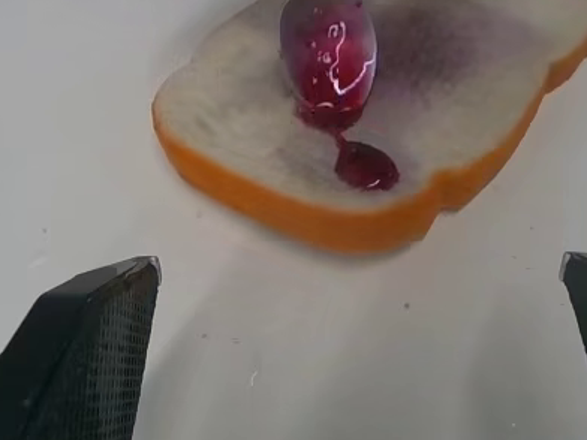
Q: What's the camera depth reading for the point at 68,256? A rough figure will do.
A: That's 0.17 meters.
Q: What's the camera depth reading for the point at 201,252? A rough figure will do.
A: That's 0.17 meters.
Q: What's the camera depth reading for the point at 196,364? A rough figure will do.
A: That's 0.15 meters.
Q: What's the camera depth reading for the point at 337,264? A rough figure will do.
A: That's 0.16 meters.
